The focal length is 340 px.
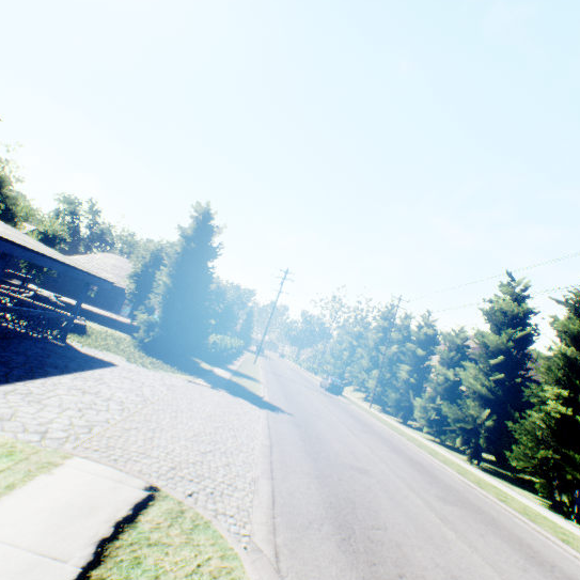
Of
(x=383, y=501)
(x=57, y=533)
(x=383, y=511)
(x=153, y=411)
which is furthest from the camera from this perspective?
(x=153, y=411)

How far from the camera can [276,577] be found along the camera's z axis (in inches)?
169

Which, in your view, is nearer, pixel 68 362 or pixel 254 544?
pixel 254 544

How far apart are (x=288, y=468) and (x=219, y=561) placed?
4531 millimetres

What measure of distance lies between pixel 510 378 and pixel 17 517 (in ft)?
78.3

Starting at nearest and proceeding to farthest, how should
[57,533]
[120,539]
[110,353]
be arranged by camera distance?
[57,533]
[120,539]
[110,353]

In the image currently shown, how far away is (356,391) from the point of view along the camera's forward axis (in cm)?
4715

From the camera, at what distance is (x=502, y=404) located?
20.9 metres

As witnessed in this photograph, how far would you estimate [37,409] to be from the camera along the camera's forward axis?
6.68m

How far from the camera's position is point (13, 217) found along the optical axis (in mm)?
27685

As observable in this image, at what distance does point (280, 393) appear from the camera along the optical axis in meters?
22.3

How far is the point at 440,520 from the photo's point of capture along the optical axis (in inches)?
339

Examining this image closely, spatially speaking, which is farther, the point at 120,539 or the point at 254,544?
the point at 254,544

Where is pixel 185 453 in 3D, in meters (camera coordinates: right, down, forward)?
(-2.09, 3.25, 6.95)

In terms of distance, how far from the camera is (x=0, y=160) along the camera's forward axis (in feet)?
201

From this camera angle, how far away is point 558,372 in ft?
53.4

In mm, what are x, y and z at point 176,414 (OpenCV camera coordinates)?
(-3089, 3391, 9433)

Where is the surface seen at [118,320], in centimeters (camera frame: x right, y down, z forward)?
(-1293, 230, 2569)

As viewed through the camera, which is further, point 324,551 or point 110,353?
point 110,353

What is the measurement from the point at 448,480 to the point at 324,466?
23.7 ft

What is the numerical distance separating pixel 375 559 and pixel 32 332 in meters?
13.0

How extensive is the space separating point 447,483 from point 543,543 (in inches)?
137

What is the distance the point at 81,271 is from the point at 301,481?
10761 millimetres
